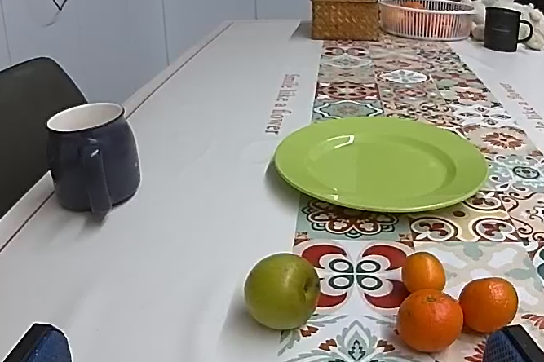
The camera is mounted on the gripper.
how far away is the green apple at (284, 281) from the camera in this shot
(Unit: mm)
304 millimetres

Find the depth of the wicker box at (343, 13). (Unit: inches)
43.1 inches

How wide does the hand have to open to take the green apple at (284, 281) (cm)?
4.6 centimetres

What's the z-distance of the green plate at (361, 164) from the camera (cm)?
52.7 centimetres

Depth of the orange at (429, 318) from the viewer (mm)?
287 millimetres

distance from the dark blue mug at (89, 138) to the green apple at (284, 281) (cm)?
23.6 centimetres

